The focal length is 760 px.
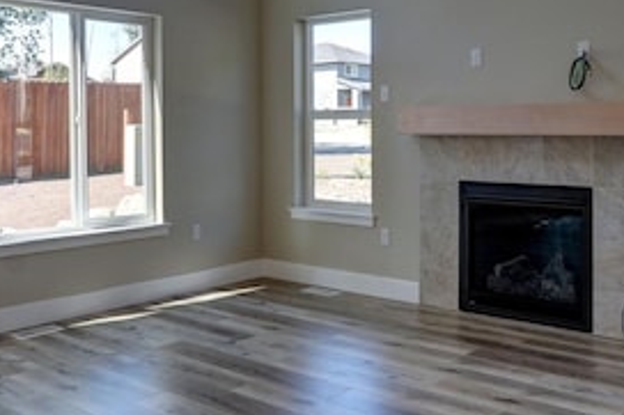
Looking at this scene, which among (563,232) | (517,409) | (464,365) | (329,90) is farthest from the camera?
(329,90)

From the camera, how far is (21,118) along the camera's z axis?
4924mm

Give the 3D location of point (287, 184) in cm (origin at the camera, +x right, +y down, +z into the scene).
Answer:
(-20, -20, 628)

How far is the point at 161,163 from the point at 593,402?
3.43 m

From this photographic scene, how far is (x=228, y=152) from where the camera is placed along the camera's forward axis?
617 centimetres

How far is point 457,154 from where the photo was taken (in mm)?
5275

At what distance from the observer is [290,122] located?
6.22 m

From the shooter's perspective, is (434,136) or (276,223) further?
(276,223)

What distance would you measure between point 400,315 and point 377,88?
1.68 m

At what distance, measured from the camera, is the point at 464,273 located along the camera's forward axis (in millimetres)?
5338

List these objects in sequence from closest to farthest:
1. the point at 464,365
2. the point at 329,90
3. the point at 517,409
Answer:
the point at 517,409, the point at 464,365, the point at 329,90

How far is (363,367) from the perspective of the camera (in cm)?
410

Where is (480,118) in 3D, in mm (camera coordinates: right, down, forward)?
(1104, -594, 4979)

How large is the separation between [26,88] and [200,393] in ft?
8.09

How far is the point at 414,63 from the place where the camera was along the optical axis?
5439mm

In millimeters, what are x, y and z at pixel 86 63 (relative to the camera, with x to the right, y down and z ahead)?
(-1573, -1013, 5255)

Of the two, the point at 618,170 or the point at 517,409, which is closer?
the point at 517,409

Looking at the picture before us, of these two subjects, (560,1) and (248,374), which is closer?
(248,374)

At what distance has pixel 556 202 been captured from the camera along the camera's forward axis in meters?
4.87

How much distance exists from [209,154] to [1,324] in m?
2.01

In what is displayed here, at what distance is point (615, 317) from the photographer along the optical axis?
466 centimetres

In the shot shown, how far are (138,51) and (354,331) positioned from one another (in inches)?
101

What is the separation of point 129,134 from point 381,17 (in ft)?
6.72
